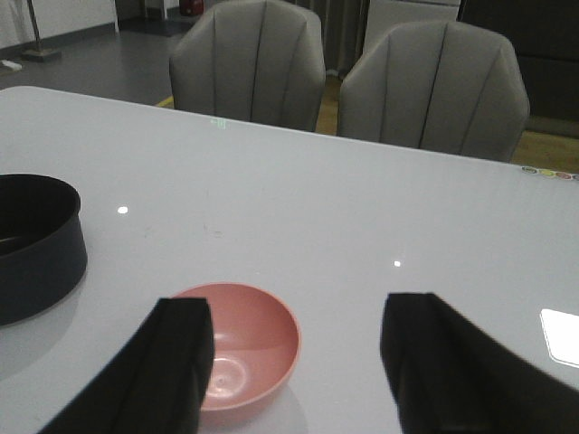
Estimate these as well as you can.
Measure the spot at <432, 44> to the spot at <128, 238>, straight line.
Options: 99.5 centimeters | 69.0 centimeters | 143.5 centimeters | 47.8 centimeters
99.5 centimeters

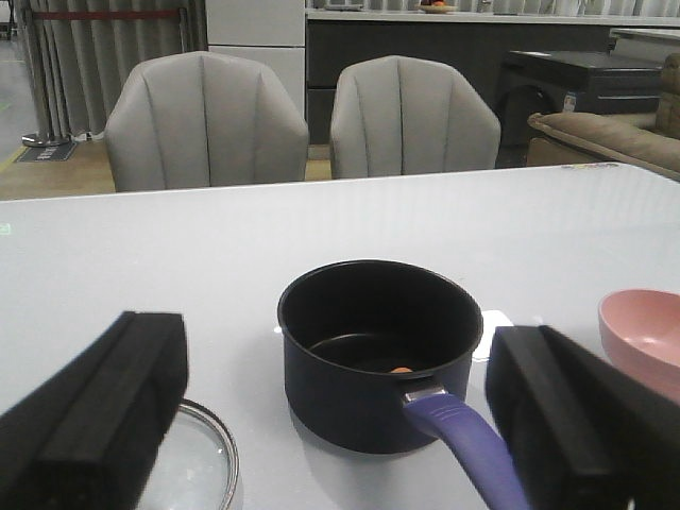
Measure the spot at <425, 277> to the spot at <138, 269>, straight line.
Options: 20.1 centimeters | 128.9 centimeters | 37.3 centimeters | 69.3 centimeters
37.3 centimeters

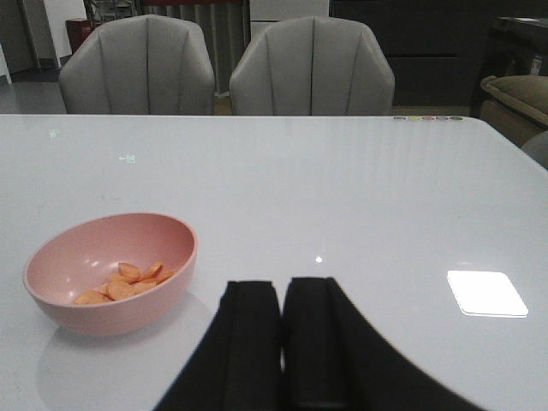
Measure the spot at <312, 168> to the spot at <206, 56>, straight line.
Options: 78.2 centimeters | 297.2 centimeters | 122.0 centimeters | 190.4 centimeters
78.2 centimeters

